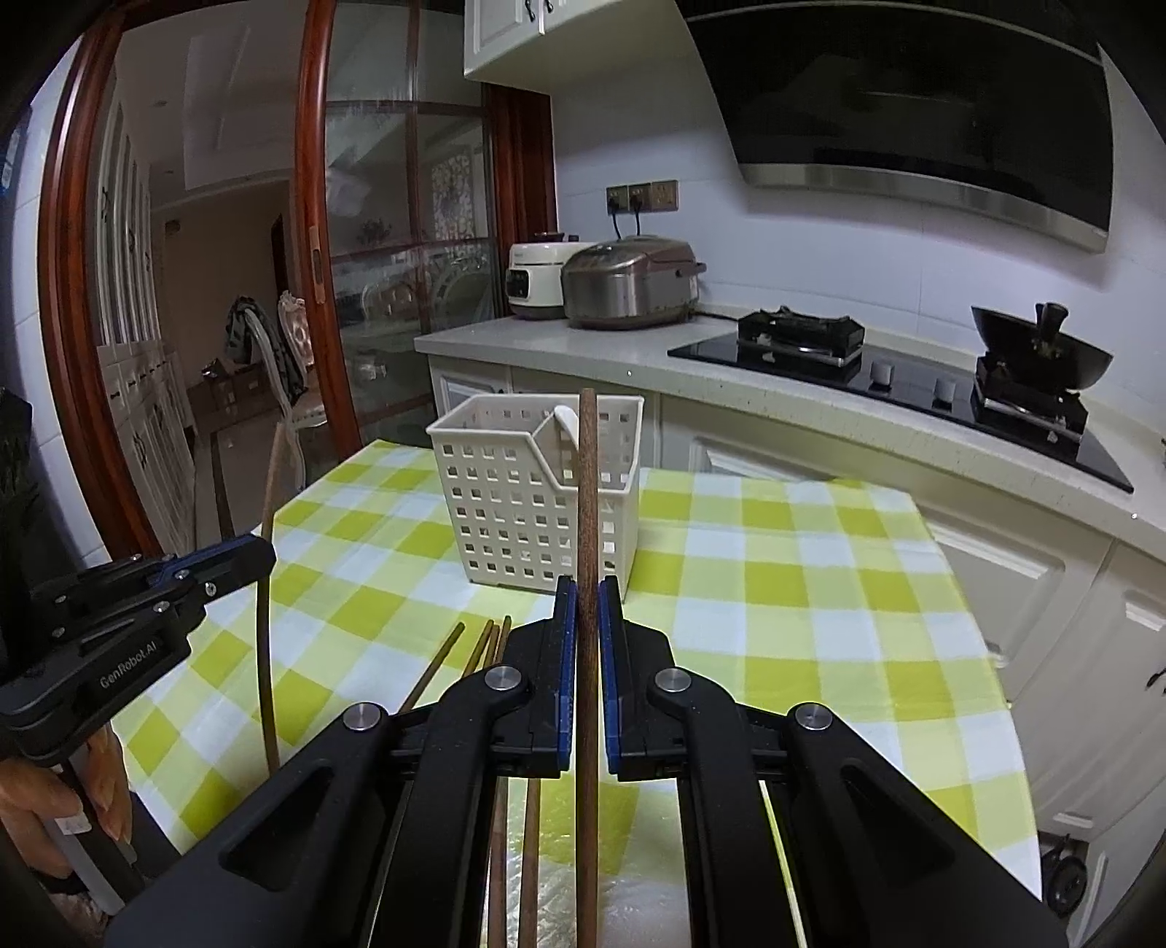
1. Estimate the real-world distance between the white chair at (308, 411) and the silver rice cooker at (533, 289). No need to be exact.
roughly 153 centimeters
